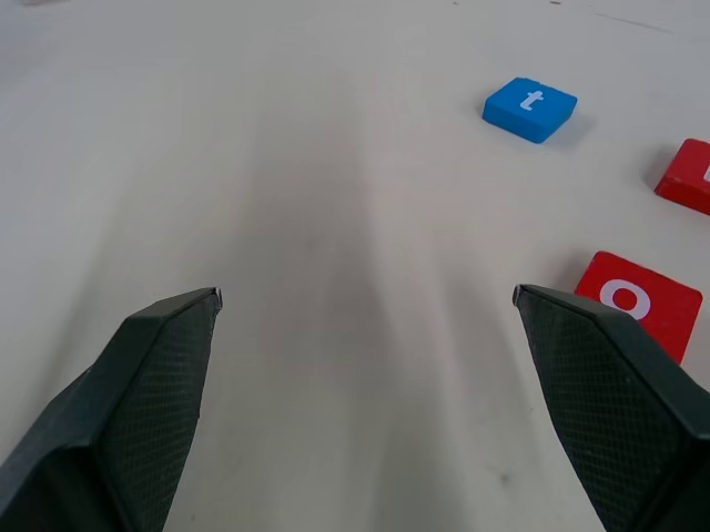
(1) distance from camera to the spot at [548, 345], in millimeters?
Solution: 89 millimeters
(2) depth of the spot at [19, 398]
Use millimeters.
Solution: 130 millimeters
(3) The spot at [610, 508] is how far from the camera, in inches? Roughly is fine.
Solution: 3 inches
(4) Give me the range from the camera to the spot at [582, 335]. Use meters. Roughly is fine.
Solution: 0.08 meters
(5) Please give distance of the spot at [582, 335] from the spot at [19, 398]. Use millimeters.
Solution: 153 millimeters
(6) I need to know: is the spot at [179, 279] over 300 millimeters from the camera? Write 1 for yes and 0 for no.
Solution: 0
